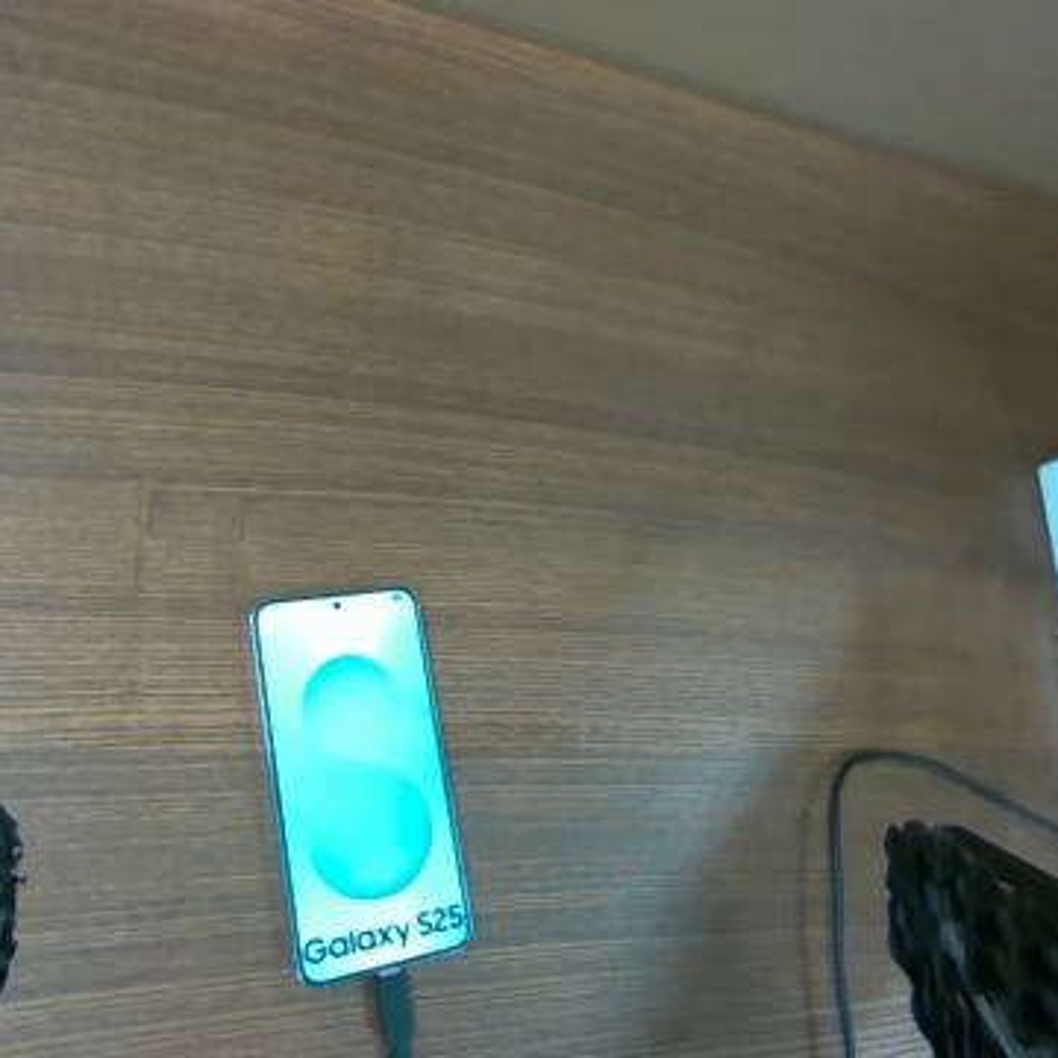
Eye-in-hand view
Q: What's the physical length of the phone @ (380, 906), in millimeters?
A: 143 millimeters
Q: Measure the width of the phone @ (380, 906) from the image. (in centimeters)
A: 6.9 centimeters
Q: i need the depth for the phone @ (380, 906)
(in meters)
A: 0.363 meters
